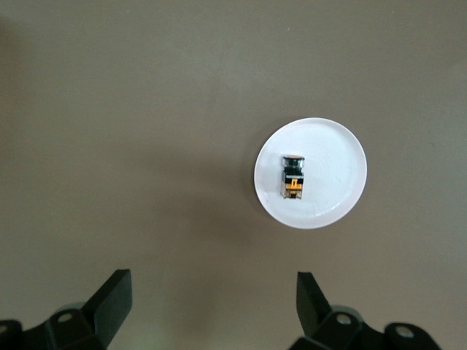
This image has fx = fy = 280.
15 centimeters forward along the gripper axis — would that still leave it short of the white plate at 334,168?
yes

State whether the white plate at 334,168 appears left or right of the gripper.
right

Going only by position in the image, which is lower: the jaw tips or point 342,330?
point 342,330

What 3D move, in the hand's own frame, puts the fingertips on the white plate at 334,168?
18.0 centimeters right; 3.7 centimeters up; 31.4 centimeters forward

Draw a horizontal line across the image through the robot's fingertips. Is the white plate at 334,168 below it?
no

